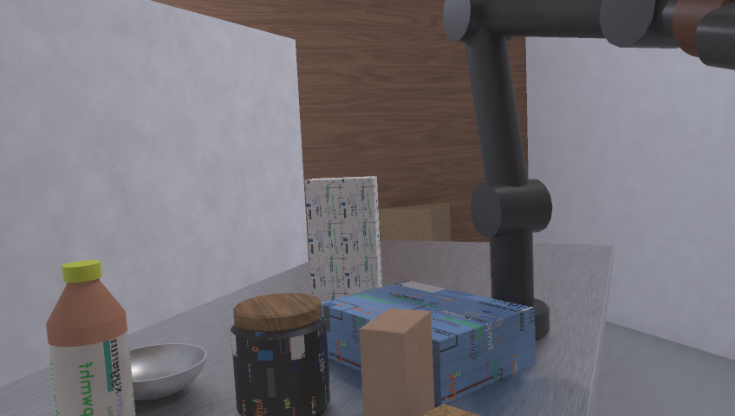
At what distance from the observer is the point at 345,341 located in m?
0.656

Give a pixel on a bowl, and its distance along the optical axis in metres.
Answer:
(163, 366), 0.658 metres

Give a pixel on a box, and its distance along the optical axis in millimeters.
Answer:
[458, 337], 558 millimeters

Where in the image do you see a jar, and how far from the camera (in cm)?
(280, 355), 51.4 cm

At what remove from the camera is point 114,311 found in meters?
0.505

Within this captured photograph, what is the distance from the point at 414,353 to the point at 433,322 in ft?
0.346

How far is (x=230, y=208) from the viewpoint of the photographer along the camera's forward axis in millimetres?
1302

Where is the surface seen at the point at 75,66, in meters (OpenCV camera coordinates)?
(-0.463, -0.225, 0.941)

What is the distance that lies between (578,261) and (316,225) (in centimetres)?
56.5

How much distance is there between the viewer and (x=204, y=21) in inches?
48.17

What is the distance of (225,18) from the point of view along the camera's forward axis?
9.101ft

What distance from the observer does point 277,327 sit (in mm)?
514

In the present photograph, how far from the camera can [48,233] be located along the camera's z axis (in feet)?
2.940

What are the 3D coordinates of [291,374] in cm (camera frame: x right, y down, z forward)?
(-6.6, 14.6, 51.8)

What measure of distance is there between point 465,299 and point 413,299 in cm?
6.0

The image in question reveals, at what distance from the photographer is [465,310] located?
63.3 centimetres

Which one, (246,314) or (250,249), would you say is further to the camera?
(250,249)

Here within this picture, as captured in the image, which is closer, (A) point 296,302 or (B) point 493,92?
(A) point 296,302

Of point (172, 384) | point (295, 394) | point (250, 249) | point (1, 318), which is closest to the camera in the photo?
point (295, 394)

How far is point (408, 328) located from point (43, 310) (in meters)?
0.661
